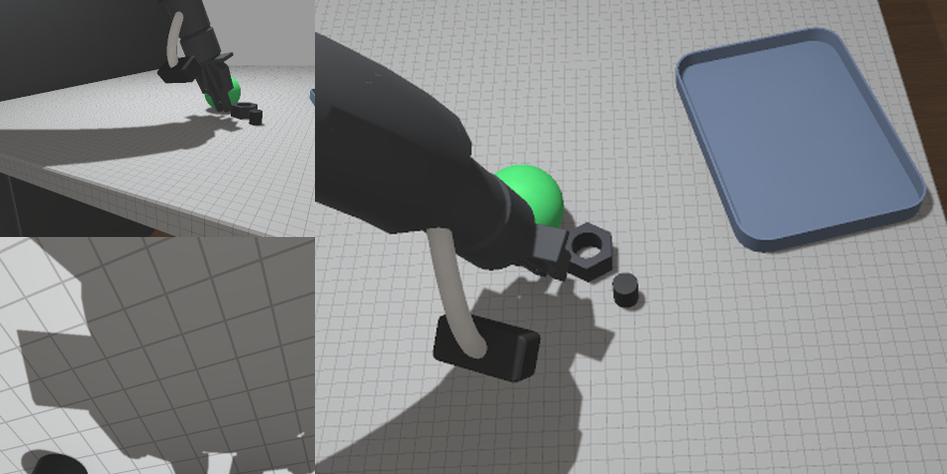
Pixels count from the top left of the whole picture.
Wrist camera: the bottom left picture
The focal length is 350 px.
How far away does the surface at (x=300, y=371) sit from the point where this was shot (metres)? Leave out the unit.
0.092
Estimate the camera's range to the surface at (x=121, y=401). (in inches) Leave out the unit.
4.1
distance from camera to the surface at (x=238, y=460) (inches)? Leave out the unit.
4.4
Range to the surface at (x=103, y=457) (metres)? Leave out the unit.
0.120
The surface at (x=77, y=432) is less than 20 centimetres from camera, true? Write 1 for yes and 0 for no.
1
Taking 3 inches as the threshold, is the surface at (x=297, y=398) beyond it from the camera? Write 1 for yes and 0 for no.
1
